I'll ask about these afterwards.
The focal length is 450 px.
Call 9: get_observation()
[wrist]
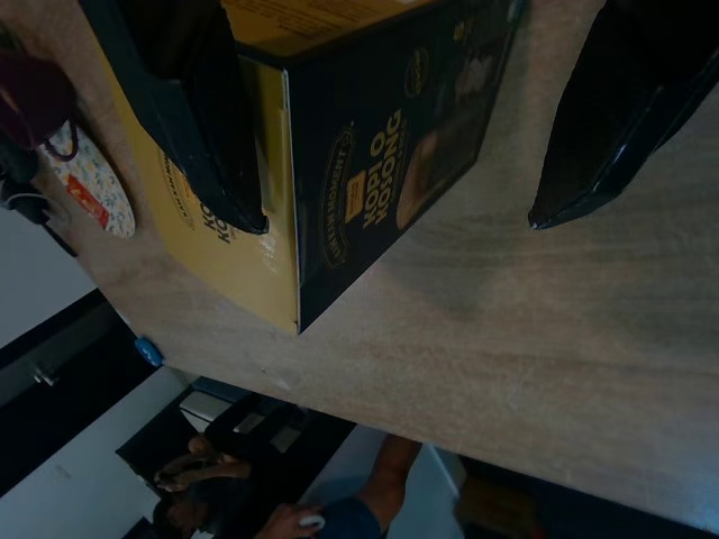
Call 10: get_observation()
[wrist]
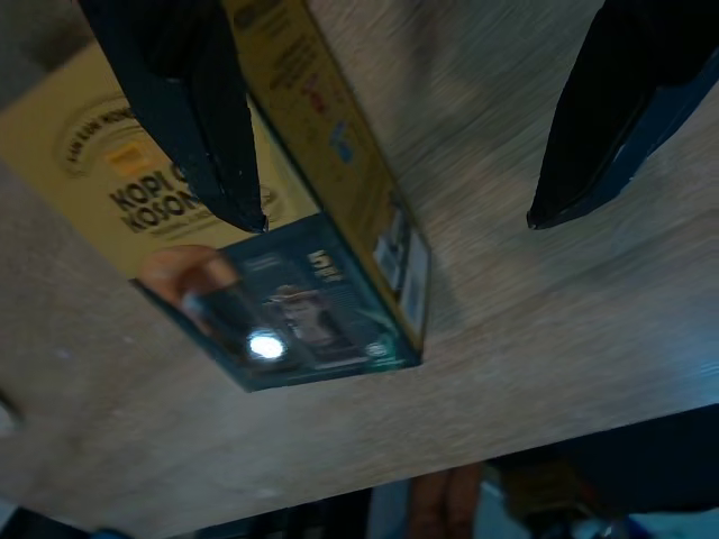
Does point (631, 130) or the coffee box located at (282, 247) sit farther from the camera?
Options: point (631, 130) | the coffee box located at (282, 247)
the coffee box located at (282, 247)
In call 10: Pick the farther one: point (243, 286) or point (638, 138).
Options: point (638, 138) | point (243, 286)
point (243, 286)
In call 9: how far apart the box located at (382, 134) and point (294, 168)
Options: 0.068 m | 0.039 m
0.039 m
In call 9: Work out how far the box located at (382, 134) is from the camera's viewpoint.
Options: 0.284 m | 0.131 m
0.131 m
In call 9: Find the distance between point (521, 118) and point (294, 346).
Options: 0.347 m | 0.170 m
0.347 m
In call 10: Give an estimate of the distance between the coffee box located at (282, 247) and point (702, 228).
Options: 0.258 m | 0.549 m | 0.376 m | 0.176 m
0.176 m
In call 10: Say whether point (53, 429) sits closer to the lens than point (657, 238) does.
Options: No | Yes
No
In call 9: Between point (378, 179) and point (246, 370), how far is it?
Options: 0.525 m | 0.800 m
0.525 m
